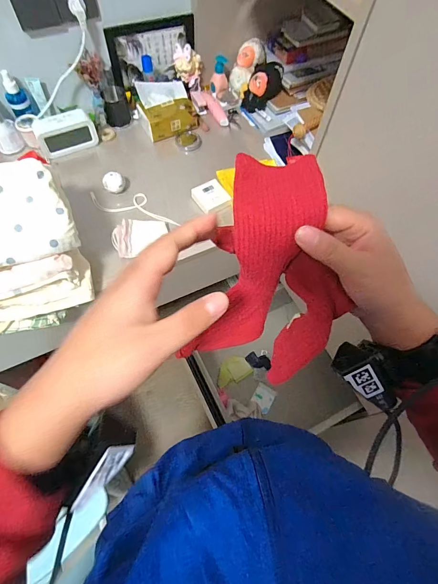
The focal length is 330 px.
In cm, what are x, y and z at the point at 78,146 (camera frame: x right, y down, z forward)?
(-35.6, -37.0, 82.9)

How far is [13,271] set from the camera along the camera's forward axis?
0.55m

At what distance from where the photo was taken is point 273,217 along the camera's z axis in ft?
0.75

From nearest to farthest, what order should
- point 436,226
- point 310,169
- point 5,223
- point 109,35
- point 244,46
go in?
point 310,169 → point 436,226 → point 5,223 → point 109,35 → point 244,46

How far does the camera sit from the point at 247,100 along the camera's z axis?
916 millimetres

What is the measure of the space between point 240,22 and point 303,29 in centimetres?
20.2

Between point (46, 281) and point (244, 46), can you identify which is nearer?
point (46, 281)

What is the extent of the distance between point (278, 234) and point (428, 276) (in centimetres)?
36.9

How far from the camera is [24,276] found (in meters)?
0.55

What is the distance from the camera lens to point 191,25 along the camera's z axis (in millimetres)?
843

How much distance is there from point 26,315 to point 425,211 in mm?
696

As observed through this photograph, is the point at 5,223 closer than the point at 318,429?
Yes

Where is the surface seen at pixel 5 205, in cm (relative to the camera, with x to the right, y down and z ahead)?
(-34.1, -13.7, 52.0)

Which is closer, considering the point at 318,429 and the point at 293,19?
the point at 318,429

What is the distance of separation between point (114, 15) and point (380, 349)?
0.93m

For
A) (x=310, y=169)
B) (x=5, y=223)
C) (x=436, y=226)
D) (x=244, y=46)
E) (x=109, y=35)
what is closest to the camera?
(x=310, y=169)

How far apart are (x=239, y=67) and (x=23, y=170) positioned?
679 millimetres

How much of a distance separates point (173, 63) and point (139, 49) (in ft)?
0.31

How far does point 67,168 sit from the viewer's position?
813 mm

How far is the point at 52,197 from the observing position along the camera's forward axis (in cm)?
54.3

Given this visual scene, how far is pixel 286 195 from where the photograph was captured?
233 mm

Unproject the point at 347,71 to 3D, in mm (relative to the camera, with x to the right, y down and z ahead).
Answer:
(191, -329, 488)

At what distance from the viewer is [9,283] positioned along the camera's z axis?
54.7cm
